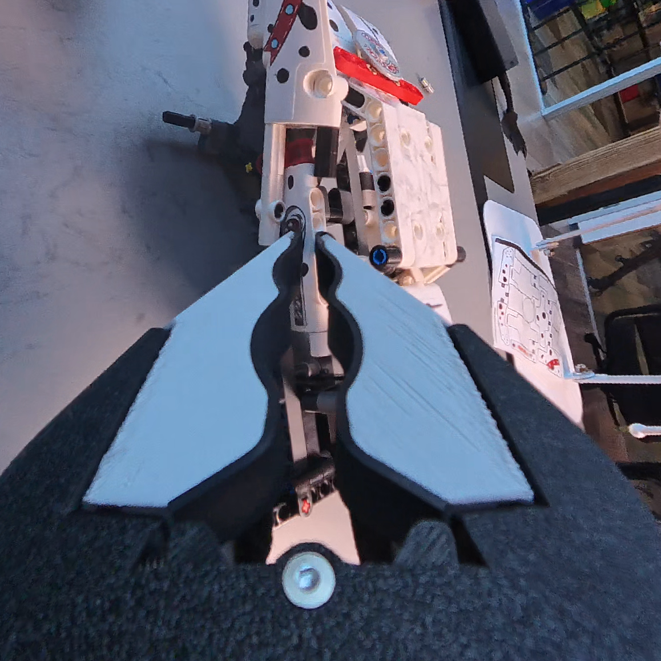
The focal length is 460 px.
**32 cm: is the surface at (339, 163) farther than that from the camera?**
No

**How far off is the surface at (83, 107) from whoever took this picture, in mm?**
About 156 mm

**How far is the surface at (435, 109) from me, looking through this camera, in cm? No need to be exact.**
About 39 cm

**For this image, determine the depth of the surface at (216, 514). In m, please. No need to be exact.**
About 0.07 m

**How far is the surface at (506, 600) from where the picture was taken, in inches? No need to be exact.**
About 2 in

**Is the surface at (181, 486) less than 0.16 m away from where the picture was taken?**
Yes

